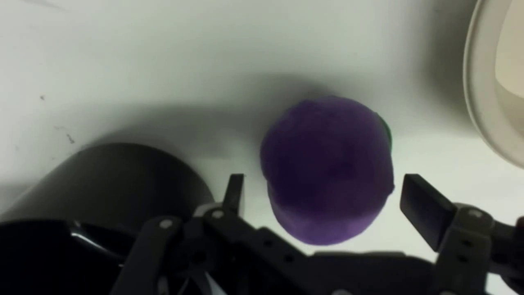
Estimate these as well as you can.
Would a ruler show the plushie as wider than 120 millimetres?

No

